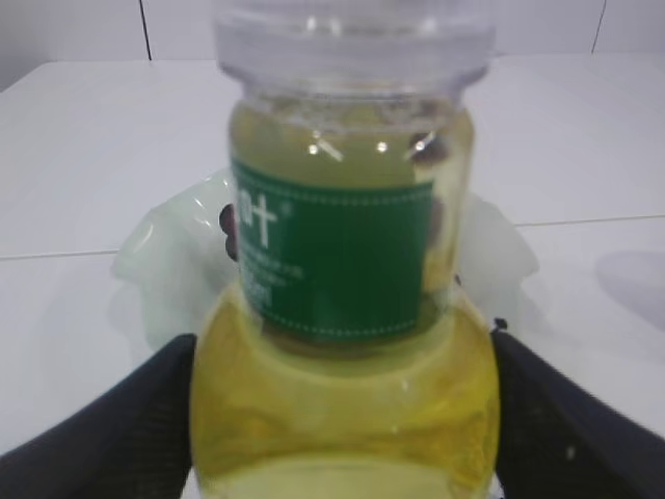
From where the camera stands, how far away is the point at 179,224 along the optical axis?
12.12 inches

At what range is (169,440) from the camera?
98 millimetres

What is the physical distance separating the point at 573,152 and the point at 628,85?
1.026 ft

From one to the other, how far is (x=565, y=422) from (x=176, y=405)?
0.229 feet

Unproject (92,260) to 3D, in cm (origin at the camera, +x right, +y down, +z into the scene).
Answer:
(-16.6, 1.9, 35.5)

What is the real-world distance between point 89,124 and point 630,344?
1.861ft

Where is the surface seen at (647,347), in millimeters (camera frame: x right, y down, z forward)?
(176, 64, 289)

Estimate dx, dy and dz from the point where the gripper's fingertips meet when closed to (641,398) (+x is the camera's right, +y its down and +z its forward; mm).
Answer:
(152, 51, 137)

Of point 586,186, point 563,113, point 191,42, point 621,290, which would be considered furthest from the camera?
point 191,42

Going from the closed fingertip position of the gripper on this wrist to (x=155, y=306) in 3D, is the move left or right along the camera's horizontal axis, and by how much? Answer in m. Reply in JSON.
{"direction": "left", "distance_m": 0.087}

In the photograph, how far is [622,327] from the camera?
30.3 centimetres

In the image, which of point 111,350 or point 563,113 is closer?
point 111,350

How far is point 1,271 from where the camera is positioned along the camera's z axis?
34.2cm

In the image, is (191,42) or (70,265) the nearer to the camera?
(70,265)

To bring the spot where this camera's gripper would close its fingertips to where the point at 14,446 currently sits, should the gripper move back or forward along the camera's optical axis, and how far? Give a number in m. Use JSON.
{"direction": "forward", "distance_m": 0.110}

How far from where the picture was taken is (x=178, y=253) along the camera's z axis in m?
0.295

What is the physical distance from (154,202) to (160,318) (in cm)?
21.5

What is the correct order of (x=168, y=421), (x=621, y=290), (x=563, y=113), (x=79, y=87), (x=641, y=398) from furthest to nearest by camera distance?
(x=79, y=87) > (x=563, y=113) > (x=621, y=290) > (x=641, y=398) > (x=168, y=421)

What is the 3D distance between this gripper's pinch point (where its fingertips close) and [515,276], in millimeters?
181

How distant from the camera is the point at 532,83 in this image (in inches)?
29.78

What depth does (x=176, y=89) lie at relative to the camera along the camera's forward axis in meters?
0.708

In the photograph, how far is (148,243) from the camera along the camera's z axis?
0.284m

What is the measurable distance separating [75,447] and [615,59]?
1027mm

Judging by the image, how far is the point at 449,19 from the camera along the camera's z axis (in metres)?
0.888

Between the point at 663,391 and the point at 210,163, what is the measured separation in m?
0.402

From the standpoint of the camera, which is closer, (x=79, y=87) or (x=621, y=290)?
(x=621, y=290)

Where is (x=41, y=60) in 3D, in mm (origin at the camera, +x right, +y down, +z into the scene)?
(-469, -276, 828)
